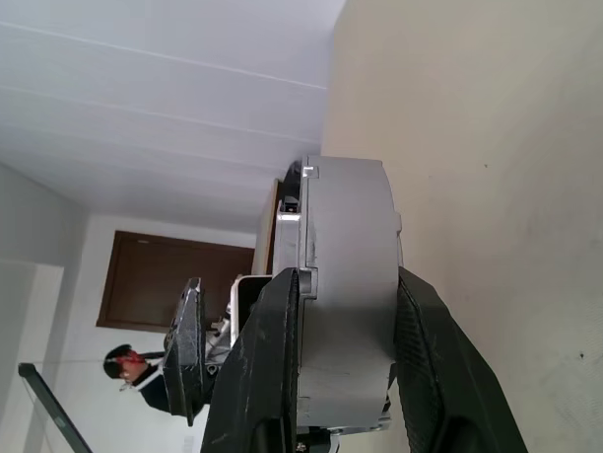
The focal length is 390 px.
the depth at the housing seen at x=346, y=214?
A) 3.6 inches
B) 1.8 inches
A)
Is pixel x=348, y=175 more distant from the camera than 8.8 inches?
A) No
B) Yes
A)
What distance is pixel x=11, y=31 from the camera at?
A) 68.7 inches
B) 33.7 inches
B)
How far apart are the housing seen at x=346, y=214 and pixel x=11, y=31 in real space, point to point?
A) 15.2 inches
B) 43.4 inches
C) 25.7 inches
B)
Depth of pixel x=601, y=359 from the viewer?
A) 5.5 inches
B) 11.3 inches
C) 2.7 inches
A)
